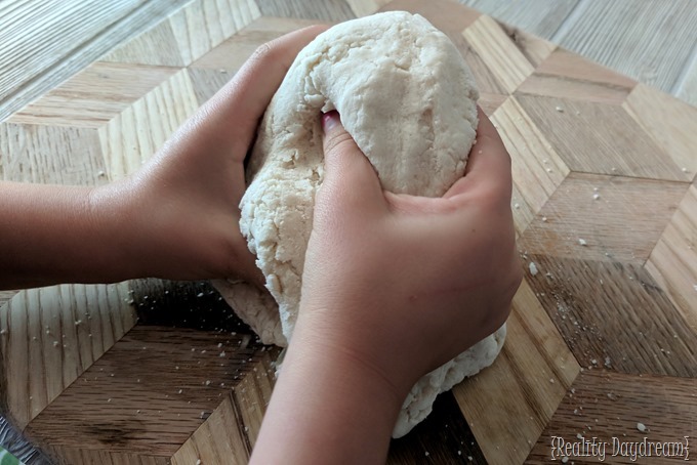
The salt dough at 393,134 appears at a camera distance of 39 cm.
